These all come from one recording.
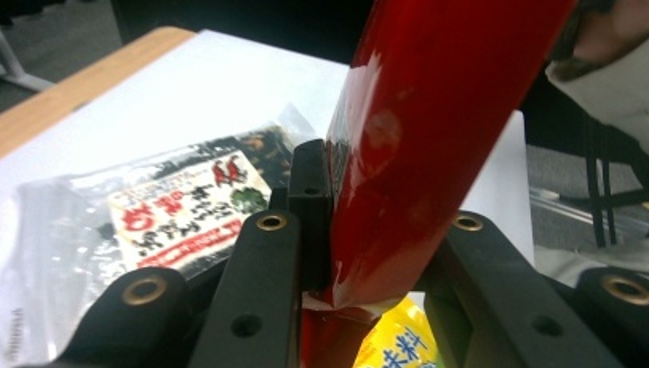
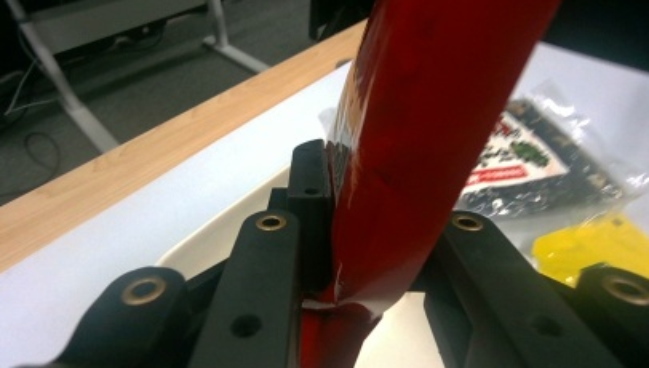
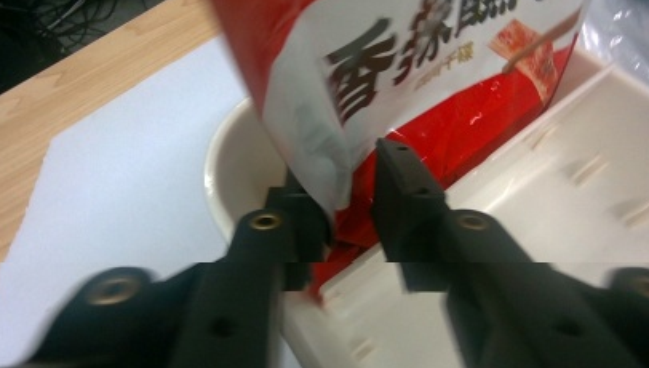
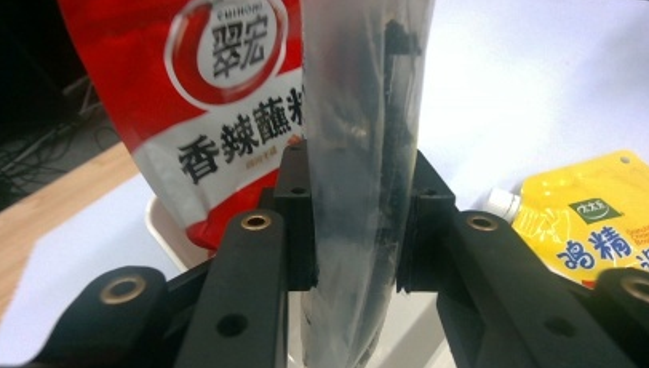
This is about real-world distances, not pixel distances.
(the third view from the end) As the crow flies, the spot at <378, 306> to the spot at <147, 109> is 162.0 centimetres.
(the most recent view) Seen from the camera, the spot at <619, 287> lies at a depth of 6.1 centimetres.
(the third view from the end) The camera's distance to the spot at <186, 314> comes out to 6.2 centimetres.
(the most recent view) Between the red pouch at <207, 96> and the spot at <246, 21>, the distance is 4.7 centimetres.
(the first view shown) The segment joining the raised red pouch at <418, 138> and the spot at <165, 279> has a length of 5.2 centimetres.
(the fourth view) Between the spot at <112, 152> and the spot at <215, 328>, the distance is 43.4 centimetres.
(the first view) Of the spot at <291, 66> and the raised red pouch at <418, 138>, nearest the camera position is the raised red pouch at <418, 138>.
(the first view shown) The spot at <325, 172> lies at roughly 9.7 centimetres from the camera.
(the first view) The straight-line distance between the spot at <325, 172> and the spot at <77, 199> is 29.0 centimetres.
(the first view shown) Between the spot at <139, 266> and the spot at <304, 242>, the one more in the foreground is the spot at <304, 242>.
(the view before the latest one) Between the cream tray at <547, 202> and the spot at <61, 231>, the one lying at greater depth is the spot at <61, 231>.
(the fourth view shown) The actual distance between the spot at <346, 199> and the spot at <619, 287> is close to 5.3 centimetres.
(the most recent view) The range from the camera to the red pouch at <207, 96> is 18.7 centimetres.
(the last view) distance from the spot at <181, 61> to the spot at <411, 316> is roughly 20.2 centimetres
